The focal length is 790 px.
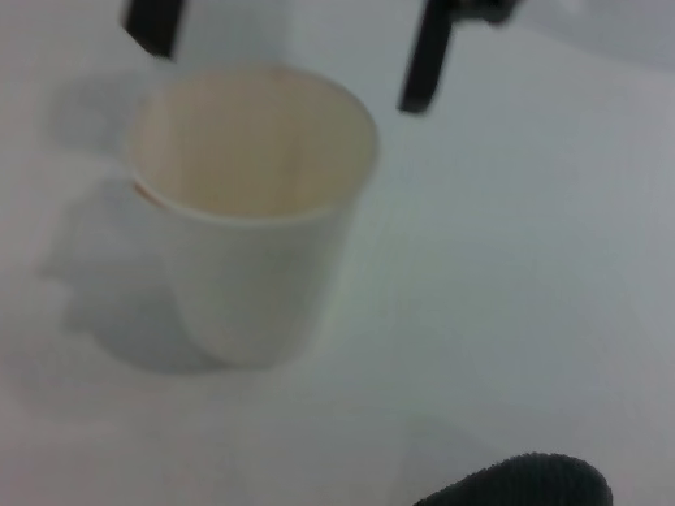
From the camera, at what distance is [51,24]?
15.54 inches

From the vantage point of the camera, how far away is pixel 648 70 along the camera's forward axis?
16.04 inches

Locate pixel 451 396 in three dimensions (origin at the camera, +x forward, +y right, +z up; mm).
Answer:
(268, 39, -49)

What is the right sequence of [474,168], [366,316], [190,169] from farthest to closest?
1. [474,168]
2. [366,316]
3. [190,169]

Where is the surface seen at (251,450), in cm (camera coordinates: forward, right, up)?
(24.8, -2.7, -6.2)

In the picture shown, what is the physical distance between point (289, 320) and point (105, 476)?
0.073 metres

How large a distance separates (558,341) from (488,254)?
1.81 inches

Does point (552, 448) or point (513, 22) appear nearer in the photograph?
point (552, 448)

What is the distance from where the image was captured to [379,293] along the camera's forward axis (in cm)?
29.6

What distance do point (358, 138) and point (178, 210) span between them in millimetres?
60

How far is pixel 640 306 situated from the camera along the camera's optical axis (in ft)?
0.989

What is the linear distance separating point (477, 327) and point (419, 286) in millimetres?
27

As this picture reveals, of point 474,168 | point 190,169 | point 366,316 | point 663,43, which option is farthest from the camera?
point 663,43

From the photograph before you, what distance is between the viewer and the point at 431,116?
370 millimetres

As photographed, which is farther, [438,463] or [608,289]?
[608,289]

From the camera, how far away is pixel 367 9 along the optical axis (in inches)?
16.77

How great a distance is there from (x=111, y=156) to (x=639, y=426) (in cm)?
22.9

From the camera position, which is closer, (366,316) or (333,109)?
(333,109)

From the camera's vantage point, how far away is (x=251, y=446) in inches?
9.80

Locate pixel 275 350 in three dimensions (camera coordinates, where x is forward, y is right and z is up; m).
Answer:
(0.268, -0.021, -0.033)

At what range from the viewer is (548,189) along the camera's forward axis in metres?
0.342

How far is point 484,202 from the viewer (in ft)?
1.093

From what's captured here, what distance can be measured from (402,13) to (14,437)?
291 millimetres
